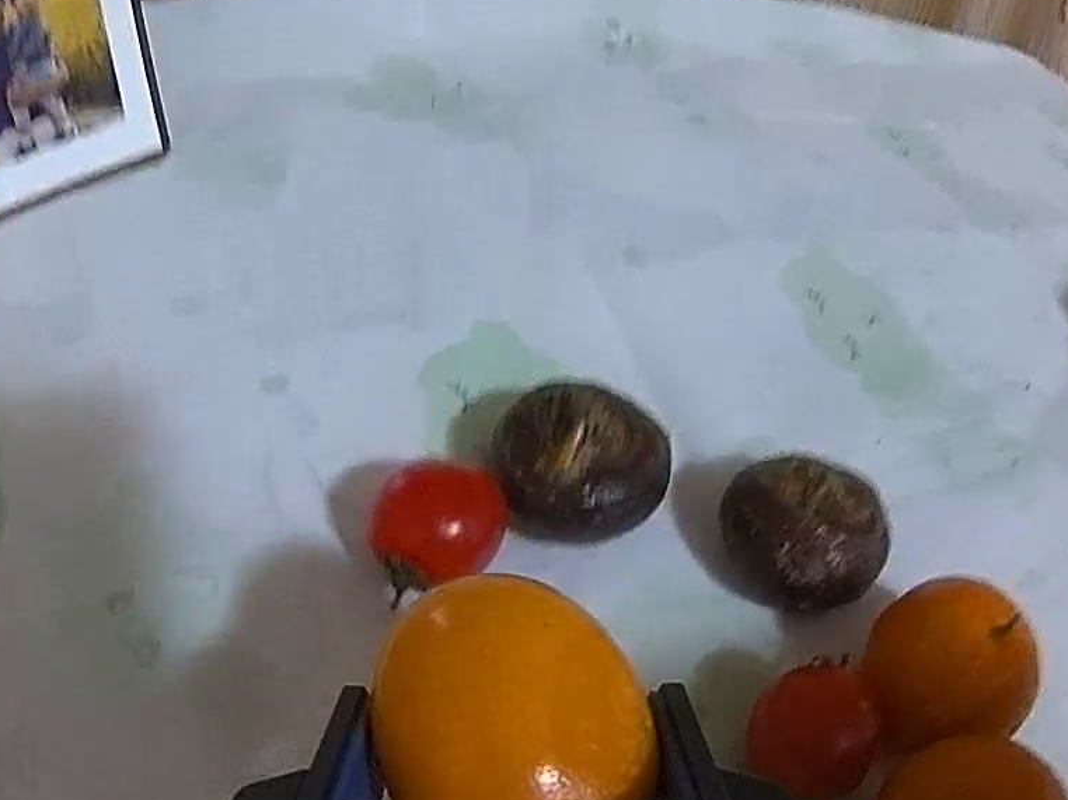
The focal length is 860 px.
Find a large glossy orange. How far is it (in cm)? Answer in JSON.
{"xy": [513, 727], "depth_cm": 10.1}
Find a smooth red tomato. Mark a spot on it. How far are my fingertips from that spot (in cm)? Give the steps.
Where the fingertips would meet: pixel (510, 712), depth ≈ 13.1 cm
Smooth red tomato: pixel (437, 521), depth ≈ 17.0 cm
Forward = object depth - fingertip depth = 17.0 - 13.1 = 3.9 cm
Right of the fingertips ≈ -1.4 cm
Down from the fingertips ≈ -2.8 cm
Distance = sqrt(forward^2 + right^2 + down^2) = sqrt(3.9^2 + (-1.4)^2 + (-2.8)^2) = 5.0 cm
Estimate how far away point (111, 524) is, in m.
0.185
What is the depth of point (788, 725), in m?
0.152
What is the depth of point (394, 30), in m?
0.353
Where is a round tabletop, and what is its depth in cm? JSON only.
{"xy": [802, 237], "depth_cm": 28.7}
